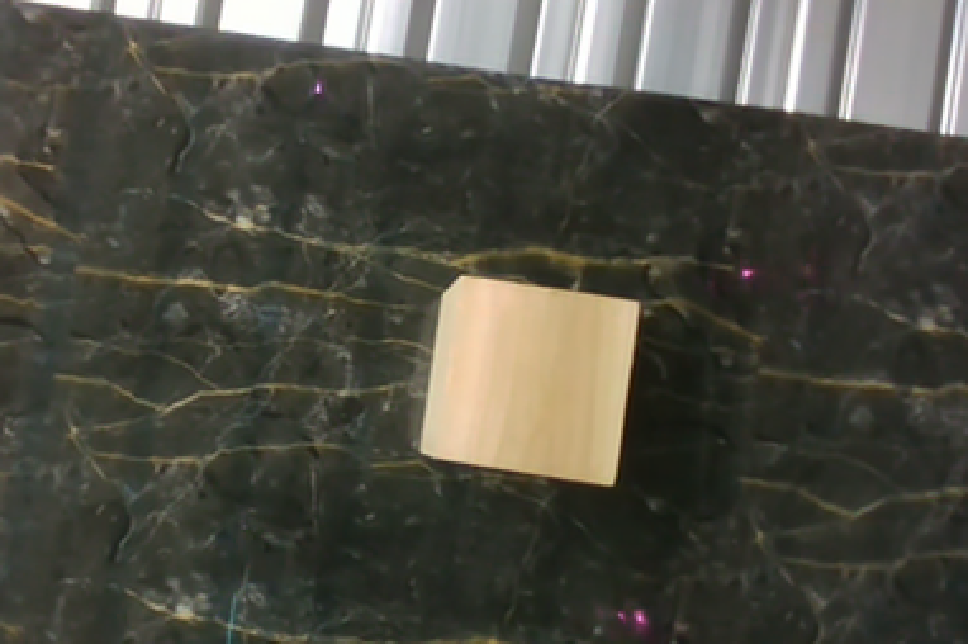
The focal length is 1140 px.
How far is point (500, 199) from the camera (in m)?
0.432
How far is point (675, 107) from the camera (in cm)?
43.3
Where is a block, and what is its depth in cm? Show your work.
Location: (528, 379)
Edges: (515, 473), (544, 288)
Apparent span = √((544 - 515)² + (473 - 288)²) = 187 px
Actual span ≈ 6.1 cm
Distance from the camera = focal length · actual span / apparent span = 1140 · 6.1 / 187 = 37.2 cm
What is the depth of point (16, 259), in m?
0.429
